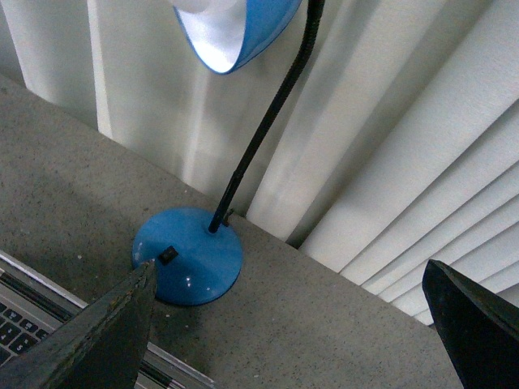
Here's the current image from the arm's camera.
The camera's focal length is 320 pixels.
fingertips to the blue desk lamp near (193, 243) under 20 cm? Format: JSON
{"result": false}
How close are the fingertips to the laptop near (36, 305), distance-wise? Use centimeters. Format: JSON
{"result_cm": 33.6}
